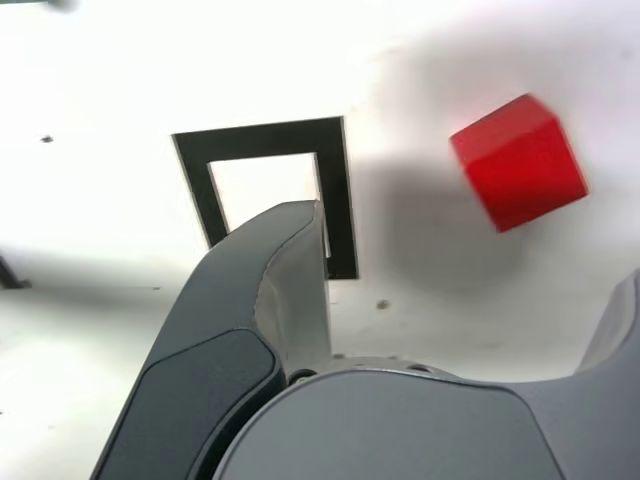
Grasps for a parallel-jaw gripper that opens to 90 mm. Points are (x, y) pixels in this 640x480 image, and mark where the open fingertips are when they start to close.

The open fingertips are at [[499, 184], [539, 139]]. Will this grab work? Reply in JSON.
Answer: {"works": false, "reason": "too_narrow"}

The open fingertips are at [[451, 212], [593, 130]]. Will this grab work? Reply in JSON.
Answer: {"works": true}

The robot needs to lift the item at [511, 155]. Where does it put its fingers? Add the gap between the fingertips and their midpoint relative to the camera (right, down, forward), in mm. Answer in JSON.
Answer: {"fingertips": [[446, 185], [575, 120]], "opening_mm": 62, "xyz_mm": [92, -41, 188]}

